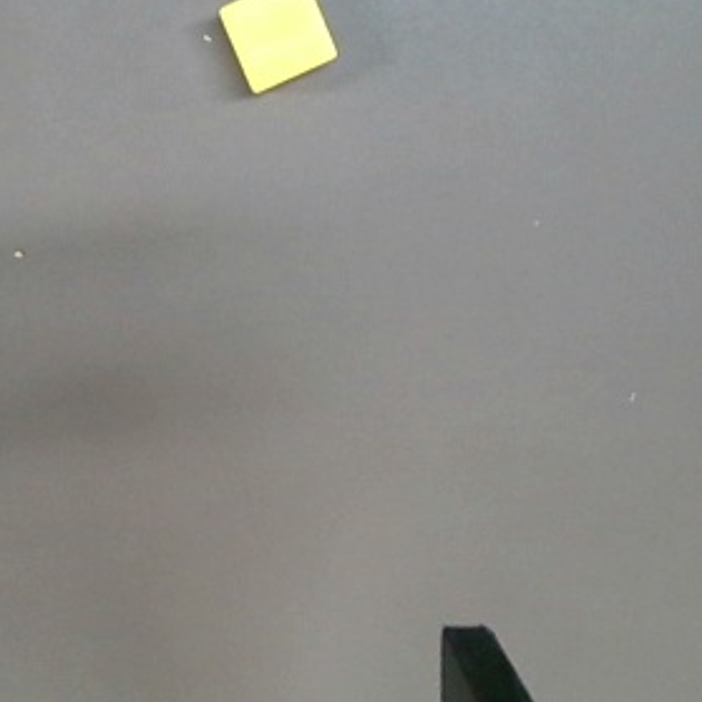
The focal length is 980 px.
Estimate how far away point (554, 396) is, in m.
0.607
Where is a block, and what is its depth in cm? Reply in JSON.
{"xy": [275, 31], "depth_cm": 51.8}
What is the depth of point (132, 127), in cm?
57.7
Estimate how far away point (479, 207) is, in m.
0.582
